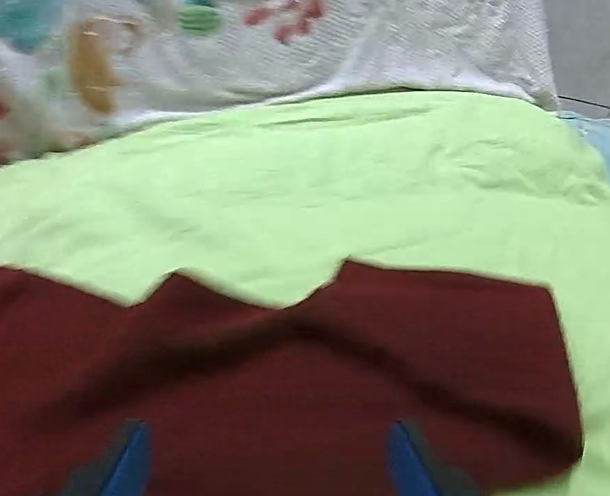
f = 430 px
the spot at pixel (426, 151) distance from viewpoint	0.430 m.
farther item, the spot at pixel (533, 133) vs the spot at pixel (7, 267)	The spot at pixel (533, 133).
sensor-to-spot at pixel (546, 261) distance	0.312 m.
the spot at pixel (136, 447) distance to camera	0.092 m.
the spot at pixel (490, 90) z distance from camera	0.546 m.
the spot at pixel (537, 173) depth estimate	0.419 m.
